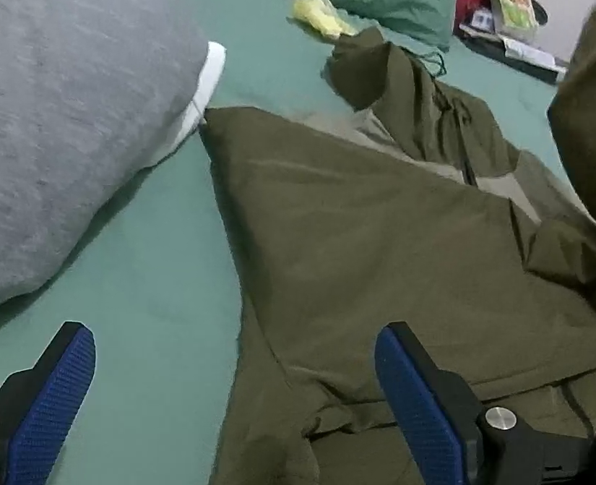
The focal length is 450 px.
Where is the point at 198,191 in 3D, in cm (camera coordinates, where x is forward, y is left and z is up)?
(32.6, 7.4, 3.8)

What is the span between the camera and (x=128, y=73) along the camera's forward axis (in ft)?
0.781

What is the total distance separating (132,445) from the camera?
0.186 metres

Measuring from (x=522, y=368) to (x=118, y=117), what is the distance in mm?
318

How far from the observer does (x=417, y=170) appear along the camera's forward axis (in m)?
0.413

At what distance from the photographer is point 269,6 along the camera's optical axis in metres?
0.759

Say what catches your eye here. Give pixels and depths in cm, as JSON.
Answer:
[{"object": "green-sheeted bed", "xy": [132, 284], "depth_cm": 25.0}]

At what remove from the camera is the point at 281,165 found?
1.085 feet

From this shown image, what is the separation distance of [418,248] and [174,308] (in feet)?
0.614

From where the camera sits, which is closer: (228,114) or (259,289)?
(259,289)

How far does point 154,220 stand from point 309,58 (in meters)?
0.412

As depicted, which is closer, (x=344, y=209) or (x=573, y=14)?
(x=344, y=209)

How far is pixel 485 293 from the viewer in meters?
0.335

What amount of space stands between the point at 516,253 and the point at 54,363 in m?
0.401

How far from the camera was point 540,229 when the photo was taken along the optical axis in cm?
39.2

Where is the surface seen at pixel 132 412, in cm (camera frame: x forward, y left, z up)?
(19.8, 7.9, -8.5)

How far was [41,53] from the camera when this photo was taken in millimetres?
193
